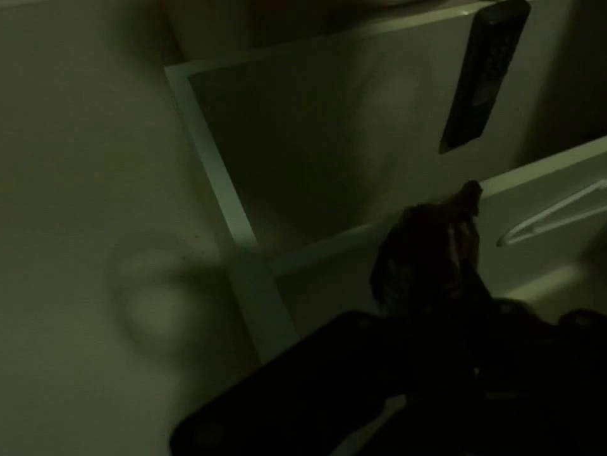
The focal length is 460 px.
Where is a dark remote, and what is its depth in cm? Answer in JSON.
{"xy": [487, 76], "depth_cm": 49.4}
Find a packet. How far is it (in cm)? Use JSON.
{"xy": [414, 259], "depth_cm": 15.2}
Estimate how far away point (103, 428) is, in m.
0.61
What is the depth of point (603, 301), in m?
0.75
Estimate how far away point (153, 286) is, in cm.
70.8
